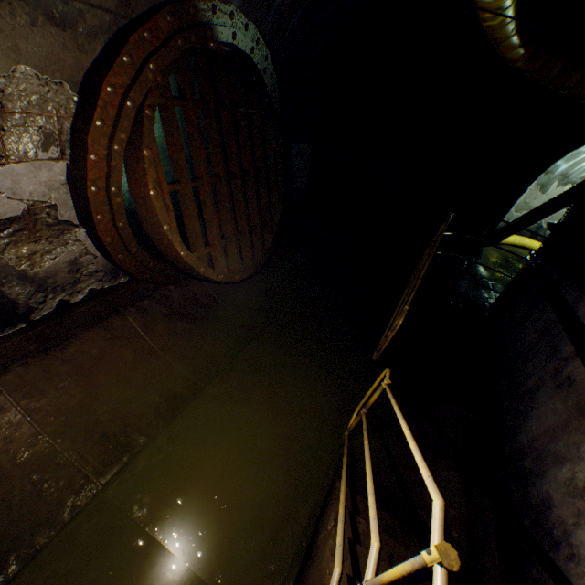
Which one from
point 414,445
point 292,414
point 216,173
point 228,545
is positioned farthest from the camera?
point 292,414

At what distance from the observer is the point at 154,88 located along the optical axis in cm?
239

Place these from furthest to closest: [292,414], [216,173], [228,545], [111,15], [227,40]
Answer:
[292,414]
[216,173]
[227,40]
[228,545]
[111,15]

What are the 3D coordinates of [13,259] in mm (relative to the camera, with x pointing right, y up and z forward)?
(-2277, 272, 2385)

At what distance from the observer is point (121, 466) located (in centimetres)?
260

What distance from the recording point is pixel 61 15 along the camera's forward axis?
1.86 meters

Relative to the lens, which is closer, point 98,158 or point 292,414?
point 98,158

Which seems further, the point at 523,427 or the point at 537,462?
the point at 523,427

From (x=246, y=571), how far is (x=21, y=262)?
3.16m

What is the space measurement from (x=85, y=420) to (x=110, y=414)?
0.65ft

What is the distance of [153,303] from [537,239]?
14743 mm

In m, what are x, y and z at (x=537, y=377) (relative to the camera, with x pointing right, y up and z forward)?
(2.62, -0.91, 3.13)

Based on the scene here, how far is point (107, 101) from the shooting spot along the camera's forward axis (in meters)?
2.19

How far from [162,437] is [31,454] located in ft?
3.34

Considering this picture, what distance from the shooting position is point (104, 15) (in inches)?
80.4

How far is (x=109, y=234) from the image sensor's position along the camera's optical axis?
9.05ft

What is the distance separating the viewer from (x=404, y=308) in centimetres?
406

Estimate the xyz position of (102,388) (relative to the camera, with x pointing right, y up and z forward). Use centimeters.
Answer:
(-195, -98, 301)

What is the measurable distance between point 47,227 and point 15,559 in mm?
2450

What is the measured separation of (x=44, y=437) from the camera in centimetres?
255

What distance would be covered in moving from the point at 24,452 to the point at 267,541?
2.19 metres

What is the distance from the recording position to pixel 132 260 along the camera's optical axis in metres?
3.17

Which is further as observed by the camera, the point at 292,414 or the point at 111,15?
the point at 292,414
